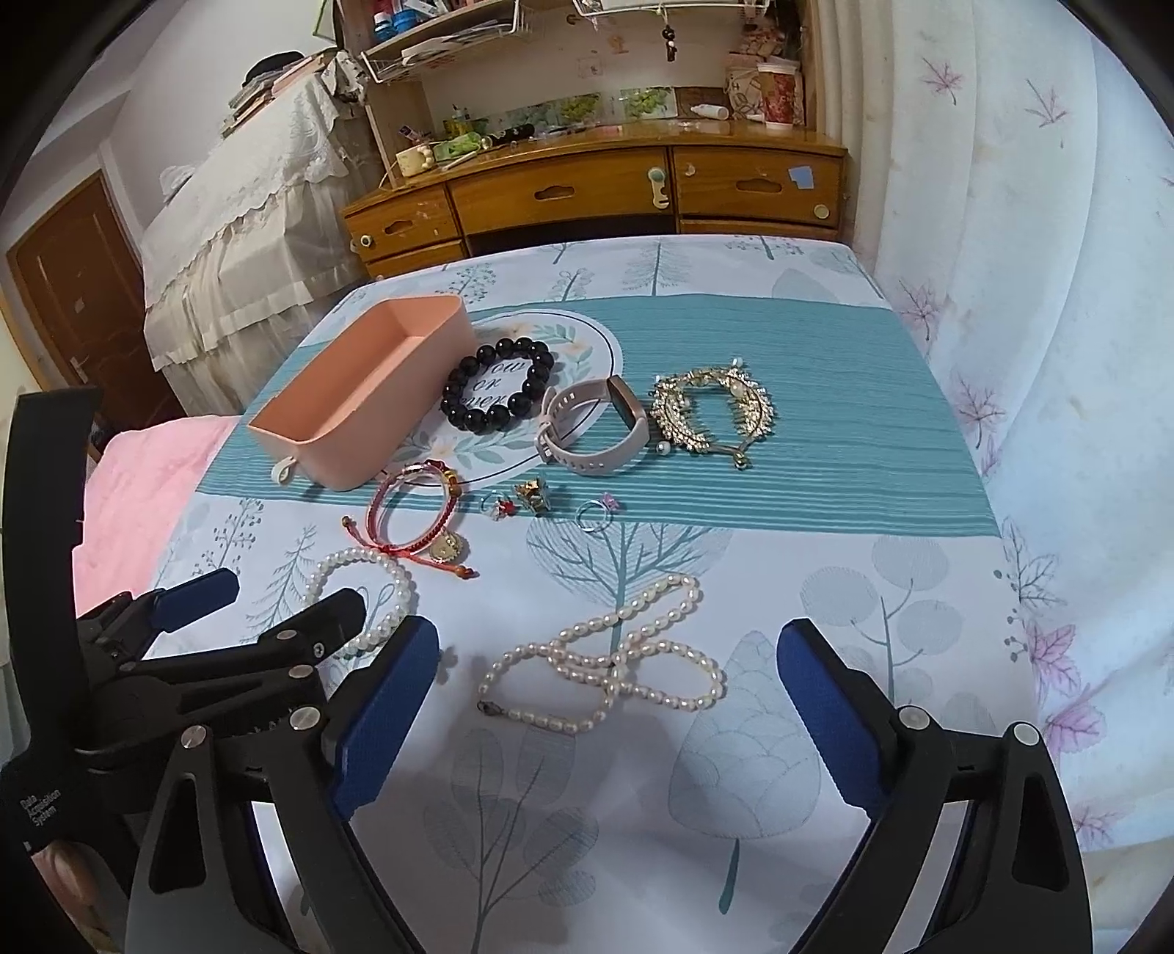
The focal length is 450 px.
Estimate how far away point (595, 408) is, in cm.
27.9
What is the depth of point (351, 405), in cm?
33.6
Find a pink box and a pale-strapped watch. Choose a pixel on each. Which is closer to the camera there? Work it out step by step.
Pink box: pixel (348, 428), depth ≈ 24.7 cm
Pale-strapped watch: pixel (601, 389), depth ≈ 27.2 cm
Compare the depths: 24.7 < 27.2
Closer: pink box
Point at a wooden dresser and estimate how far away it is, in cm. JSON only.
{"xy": [654, 177], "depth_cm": 71.1}
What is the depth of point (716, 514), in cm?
22.0
